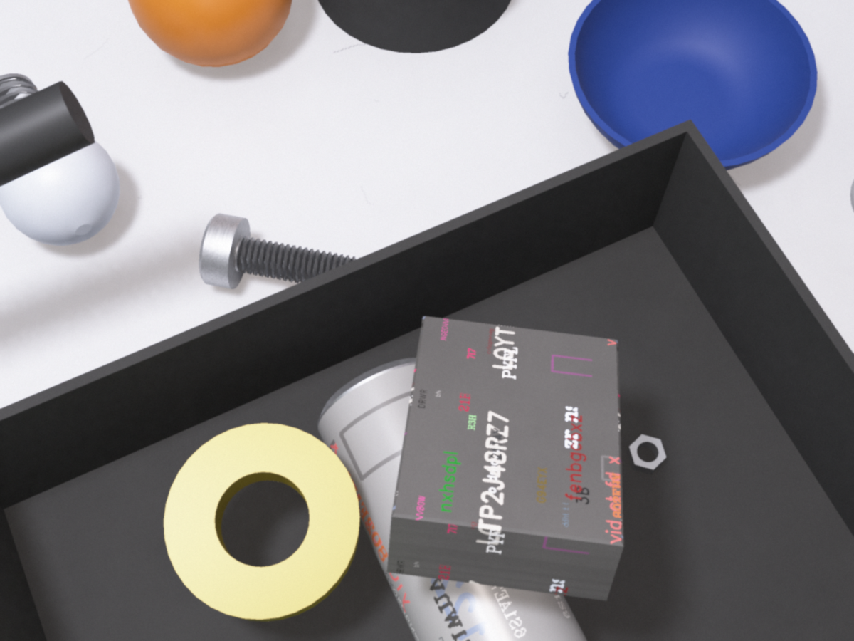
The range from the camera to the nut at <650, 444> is 44.8 centimeters.
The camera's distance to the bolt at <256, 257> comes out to 46.9 centimeters.
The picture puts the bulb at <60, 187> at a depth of 45.5 centimeters.
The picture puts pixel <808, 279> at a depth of 48.7 centimeters.
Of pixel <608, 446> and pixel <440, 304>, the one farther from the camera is pixel <440, 304>.
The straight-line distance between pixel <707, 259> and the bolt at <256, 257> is 18.4 centimeters.
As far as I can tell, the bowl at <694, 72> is 52.8 centimeters from the camera.
